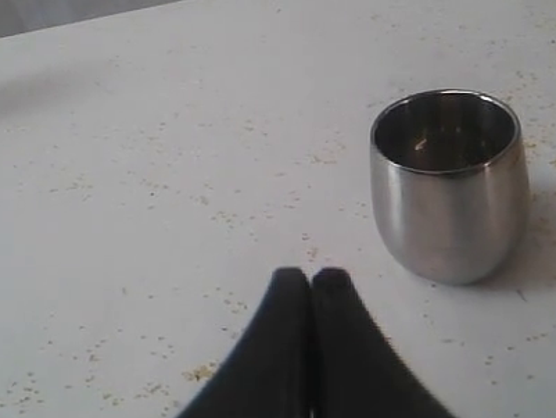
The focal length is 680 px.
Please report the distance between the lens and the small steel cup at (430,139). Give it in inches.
13.5 inches
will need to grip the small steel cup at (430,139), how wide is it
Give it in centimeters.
6.9 centimeters
